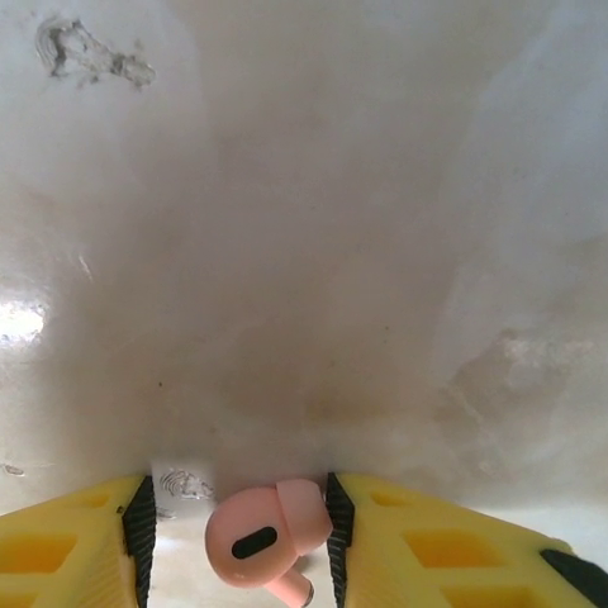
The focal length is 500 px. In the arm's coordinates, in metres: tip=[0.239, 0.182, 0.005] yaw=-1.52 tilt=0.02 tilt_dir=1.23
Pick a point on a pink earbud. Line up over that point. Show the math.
Pink earbud: at (261, 537)
Where the gripper would land: (241, 497)
Gap right in the image ≈ 0.004 m
Gap up in the image ≈ 0.001 m
Image right, in the arm's axes = (cos(yaw), sin(yaw)) = (cos(-1.52), sin(-1.52)) = (0.051, -0.999)
Image up, in the arm's axes = (-sin(yaw), cos(yaw)) = (0.999, 0.051)
Move = gap right × image right + gap up × image up = 0.004 × (0.051, -0.999) + 0.001 × (0.999, 0.051) = (0.001, -0.004) m
New position = tip + move = (0.239, 0.182) + (0.001, -0.004) = (0.240, 0.178) m
Length of the move = √(0.001² + (-0.004)²) = 0.004 m
Lined up before moving (within 0.02 m)? 0.004 < 0.02, so yes
